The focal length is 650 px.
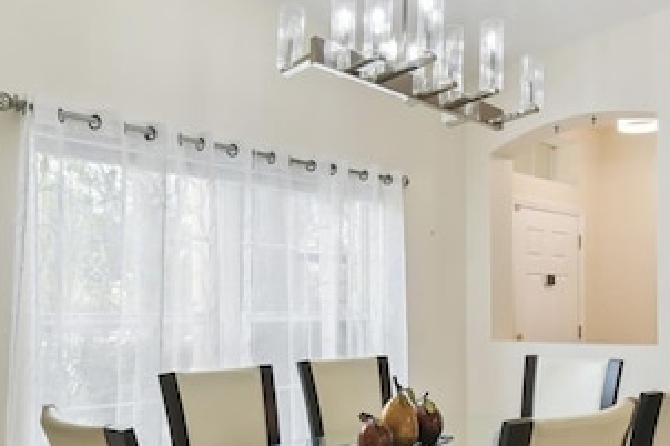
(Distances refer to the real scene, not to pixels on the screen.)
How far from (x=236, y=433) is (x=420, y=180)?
7.03ft

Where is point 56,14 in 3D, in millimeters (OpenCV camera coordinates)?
(-1095, -809, 2839)

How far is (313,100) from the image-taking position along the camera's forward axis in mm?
3604

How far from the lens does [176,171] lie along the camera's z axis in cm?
295

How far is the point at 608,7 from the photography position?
3444 mm

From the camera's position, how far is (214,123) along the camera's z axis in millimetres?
3201

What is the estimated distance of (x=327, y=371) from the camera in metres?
2.85

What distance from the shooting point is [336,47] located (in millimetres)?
2014

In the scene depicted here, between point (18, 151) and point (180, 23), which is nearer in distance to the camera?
point (18, 151)

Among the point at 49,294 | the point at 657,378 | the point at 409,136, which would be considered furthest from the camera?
the point at 409,136

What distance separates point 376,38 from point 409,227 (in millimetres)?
2002

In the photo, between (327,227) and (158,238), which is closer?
(158,238)

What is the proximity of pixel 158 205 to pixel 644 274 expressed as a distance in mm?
4231

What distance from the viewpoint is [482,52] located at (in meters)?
2.25

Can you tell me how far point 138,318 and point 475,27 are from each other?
2.36 meters

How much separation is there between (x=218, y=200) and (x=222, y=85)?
583mm

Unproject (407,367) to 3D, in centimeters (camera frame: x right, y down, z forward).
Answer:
(43, 86, 373)

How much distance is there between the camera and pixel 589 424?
1263 mm

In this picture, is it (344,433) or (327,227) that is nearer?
(344,433)

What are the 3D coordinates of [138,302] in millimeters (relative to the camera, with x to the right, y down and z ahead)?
(-802, 343, 2747)

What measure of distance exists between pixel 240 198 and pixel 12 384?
4.05ft

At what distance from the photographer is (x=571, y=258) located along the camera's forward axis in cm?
526

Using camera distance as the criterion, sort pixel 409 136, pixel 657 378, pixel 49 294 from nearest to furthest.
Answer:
pixel 49 294, pixel 657 378, pixel 409 136
